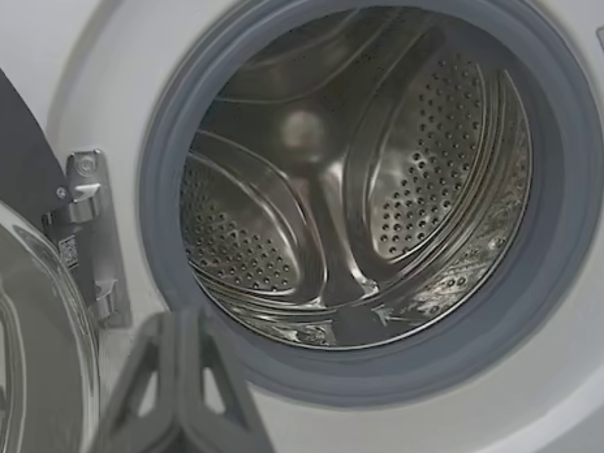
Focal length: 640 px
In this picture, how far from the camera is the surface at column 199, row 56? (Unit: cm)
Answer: 44.3 centimeters
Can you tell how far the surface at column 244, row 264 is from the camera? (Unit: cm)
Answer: 87.3 centimeters
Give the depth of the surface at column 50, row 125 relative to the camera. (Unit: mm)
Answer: 435 millimeters
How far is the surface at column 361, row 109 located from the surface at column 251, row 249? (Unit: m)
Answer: 0.229 meters
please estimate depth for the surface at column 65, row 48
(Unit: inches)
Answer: 16.3 inches
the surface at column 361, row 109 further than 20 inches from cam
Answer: yes
